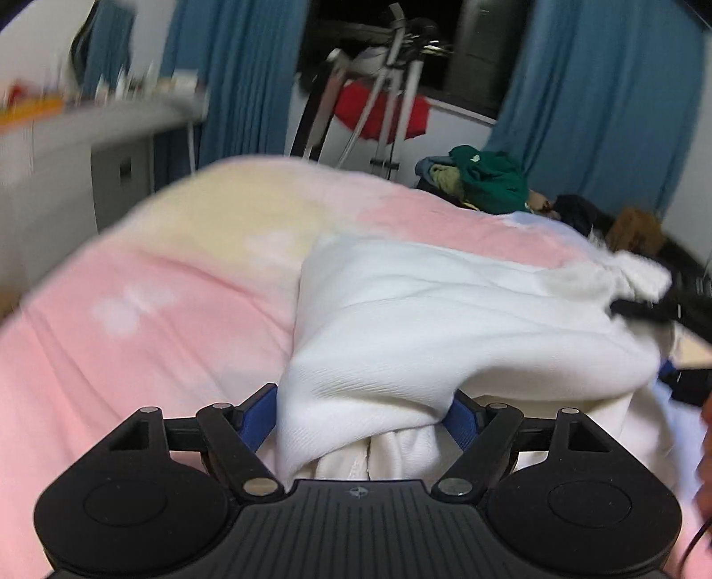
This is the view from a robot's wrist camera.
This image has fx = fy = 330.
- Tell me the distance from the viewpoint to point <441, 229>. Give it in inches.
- I'd estimate 18.9 inches.
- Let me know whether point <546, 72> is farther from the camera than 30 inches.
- Yes.
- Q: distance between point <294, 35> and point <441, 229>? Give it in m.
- 1.737 metres or so.
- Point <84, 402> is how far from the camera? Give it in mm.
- Looks like 138 millimetres.
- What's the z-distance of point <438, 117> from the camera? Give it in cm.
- Around 157.8 centimetres.
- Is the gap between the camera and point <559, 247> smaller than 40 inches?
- Yes.
